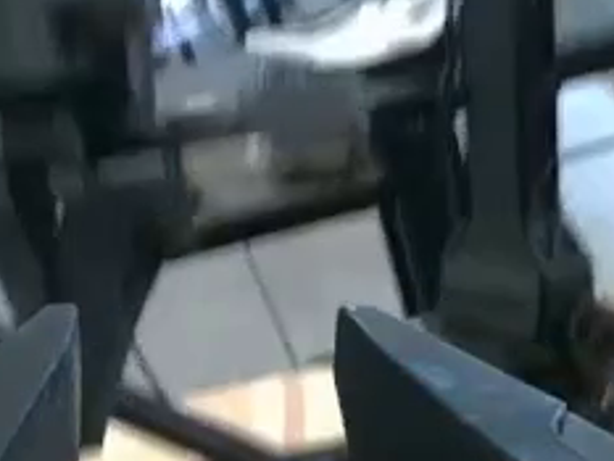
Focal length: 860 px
From the camera, how far is point (530,51)? Report lengths in inches. Digits only.

18.6

Determine the distance from point (272,422) to point (530,51). Report lengths in inches. Digits only.

14.5

Tell me how far into the scene point (378,333) sits, measured from the camera. Report lengths in inches. Digits only.

4.0

Which is farther from the spot the photo was taken from, point (227,193) or point (375,459)?

point (227,193)

Find which of point (272,422) and point (138,233) lies farther from the camera.

point (272,422)

